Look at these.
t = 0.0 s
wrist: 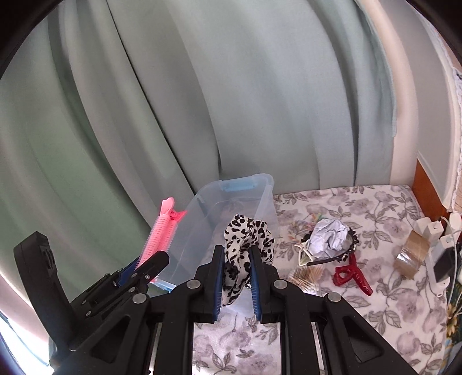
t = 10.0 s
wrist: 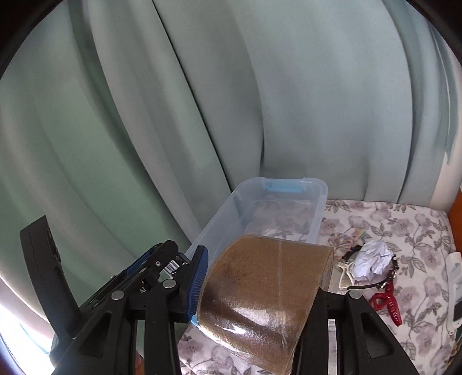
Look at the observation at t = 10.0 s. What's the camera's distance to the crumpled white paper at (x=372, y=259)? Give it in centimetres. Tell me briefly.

Approximately 23.2cm.

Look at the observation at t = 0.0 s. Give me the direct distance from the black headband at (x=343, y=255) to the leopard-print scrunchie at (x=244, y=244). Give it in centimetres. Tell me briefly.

Best guess: 26.4cm.

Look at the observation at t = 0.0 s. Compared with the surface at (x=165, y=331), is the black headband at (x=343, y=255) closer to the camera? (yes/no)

No.

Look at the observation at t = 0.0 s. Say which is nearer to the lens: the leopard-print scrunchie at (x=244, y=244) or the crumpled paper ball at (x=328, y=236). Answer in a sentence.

That would be the leopard-print scrunchie.

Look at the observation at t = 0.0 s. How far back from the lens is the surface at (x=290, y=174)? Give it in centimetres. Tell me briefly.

Roughly 49.2cm from the viewpoint.

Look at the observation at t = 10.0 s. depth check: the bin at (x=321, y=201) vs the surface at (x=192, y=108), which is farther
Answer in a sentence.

It's the surface at (x=192, y=108).

